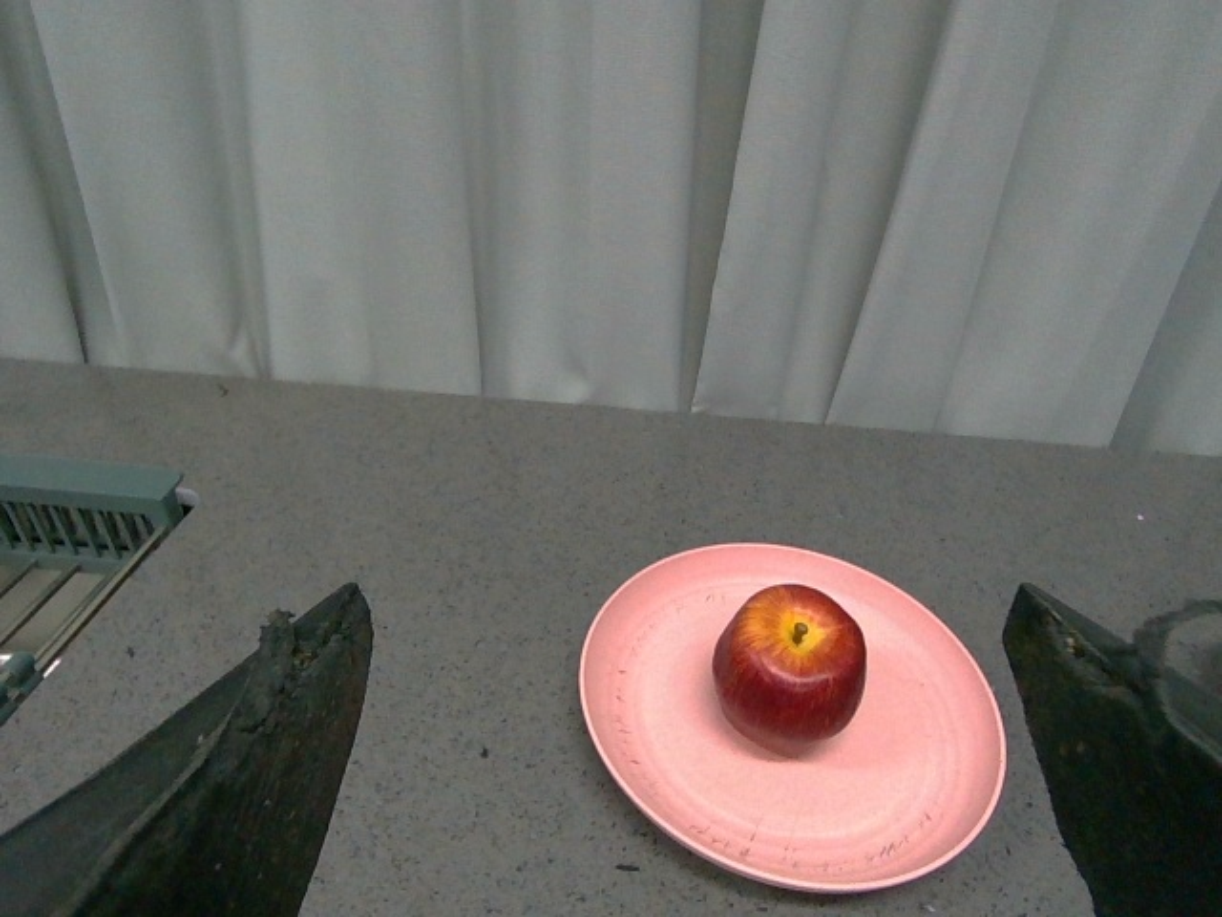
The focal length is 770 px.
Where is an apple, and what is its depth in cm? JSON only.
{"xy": [787, 665], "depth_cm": 37.2}
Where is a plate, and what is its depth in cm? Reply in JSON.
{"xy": [917, 784], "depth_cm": 39.3}
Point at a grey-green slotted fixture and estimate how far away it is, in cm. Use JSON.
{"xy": [77, 526], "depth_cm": 60.6}
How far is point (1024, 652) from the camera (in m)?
0.096
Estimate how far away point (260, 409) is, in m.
0.697
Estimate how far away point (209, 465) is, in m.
0.623
